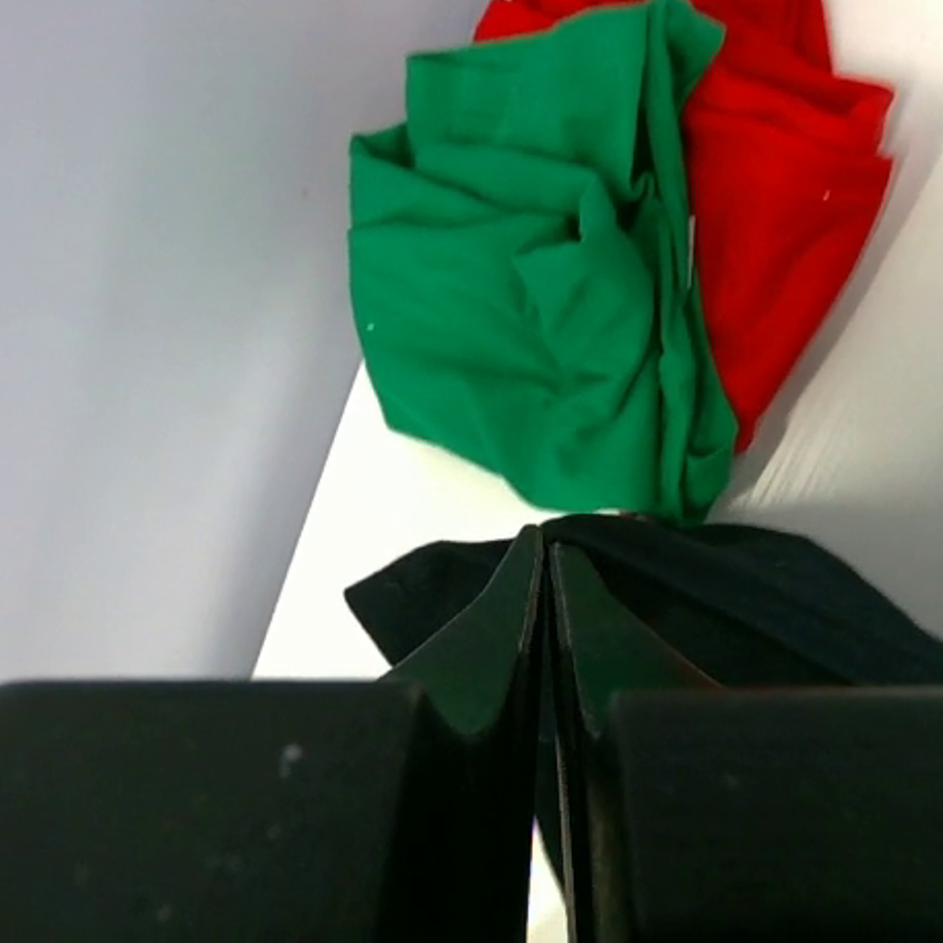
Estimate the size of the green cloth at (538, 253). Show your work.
Real span ≈ 20.7 cm
Edge pixels: (531, 38), (548, 507)
Span in the image = √((548 − 531)² + (507 − 38)²) = 469 px
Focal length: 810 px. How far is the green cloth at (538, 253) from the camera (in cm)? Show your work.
Distance from the camera = focal length × real span ÷ span in the image = 810 × 20.7 ÷ 469 = 35.8 cm
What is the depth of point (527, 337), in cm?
38.6
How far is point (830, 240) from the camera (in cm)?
32.5
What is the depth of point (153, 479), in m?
0.48
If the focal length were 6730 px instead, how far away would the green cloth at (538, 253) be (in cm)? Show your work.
Distance from the camera = focal length × real span ÷ span in the image = 6730 × 20.7 ÷ 469 = 297.0 cm
